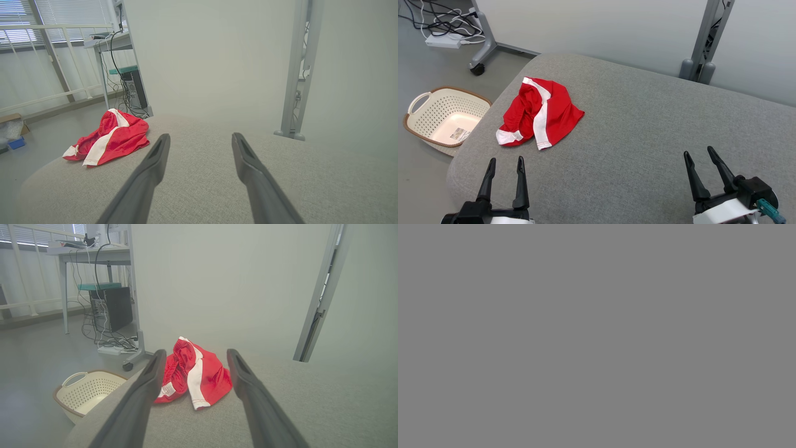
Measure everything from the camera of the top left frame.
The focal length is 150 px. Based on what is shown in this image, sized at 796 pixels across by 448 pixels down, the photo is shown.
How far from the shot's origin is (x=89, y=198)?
0.263 metres

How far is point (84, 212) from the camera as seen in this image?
0.788 ft

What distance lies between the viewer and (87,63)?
7.454 feet

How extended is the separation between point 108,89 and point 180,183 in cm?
265.8

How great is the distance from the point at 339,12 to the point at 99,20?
2.898 meters

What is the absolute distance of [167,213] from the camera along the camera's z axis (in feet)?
0.708

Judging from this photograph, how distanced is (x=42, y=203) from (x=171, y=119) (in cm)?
37.5

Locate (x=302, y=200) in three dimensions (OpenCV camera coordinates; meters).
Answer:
(0.142, 0.105, 0.206)

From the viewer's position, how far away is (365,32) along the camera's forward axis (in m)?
0.385

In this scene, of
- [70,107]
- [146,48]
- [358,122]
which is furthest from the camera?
[70,107]

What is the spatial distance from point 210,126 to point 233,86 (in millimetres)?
314

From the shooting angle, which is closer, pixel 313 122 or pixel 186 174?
pixel 186 174

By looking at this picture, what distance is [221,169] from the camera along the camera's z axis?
0.282 m

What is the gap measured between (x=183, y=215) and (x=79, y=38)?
9.325 feet

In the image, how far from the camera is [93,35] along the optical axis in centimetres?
151.5

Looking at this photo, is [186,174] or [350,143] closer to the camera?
[186,174]

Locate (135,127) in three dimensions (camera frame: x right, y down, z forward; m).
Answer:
(-0.177, 0.008, 0.430)

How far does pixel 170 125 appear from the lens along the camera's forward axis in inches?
19.53

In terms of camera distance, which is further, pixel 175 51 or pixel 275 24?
pixel 175 51

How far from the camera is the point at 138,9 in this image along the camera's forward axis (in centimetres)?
87.0

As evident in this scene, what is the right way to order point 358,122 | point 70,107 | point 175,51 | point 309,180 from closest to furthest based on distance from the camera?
point 309,180 → point 358,122 → point 175,51 → point 70,107

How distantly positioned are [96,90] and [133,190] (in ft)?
9.767

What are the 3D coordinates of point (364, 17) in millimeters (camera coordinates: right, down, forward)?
(440, -284, 375)
